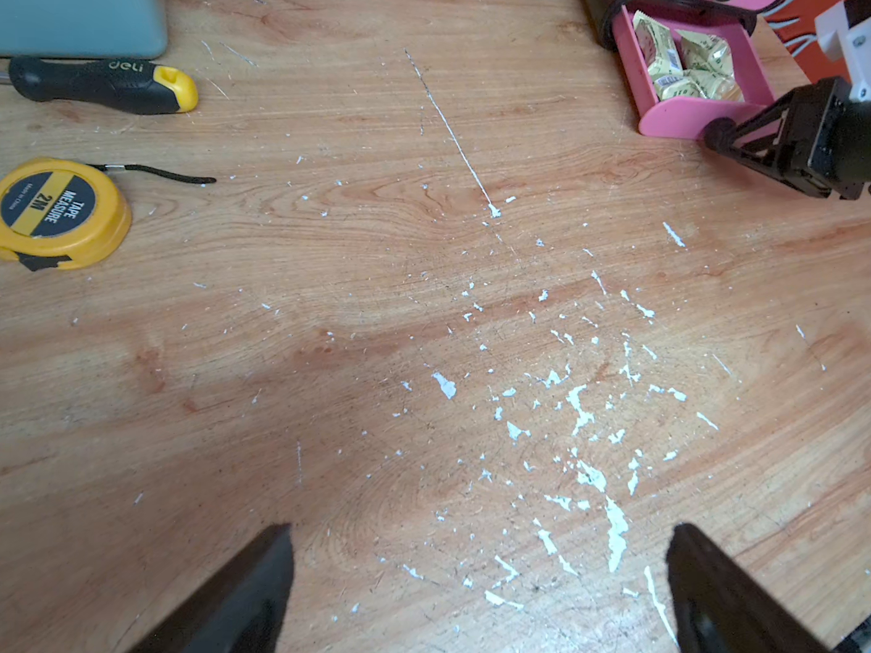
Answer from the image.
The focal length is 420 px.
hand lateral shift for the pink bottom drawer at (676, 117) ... right 20.2cm
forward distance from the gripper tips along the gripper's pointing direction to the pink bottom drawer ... 38.8cm
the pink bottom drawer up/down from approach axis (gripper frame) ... up 6.0cm
